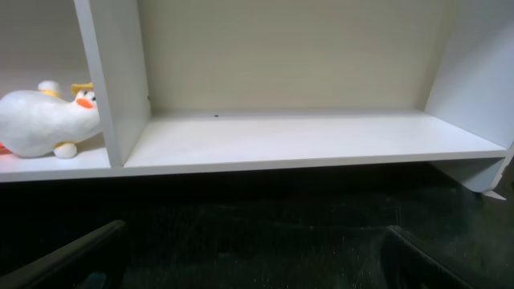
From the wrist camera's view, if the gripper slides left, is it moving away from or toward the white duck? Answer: Toward.
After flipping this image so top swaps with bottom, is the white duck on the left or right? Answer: Left.
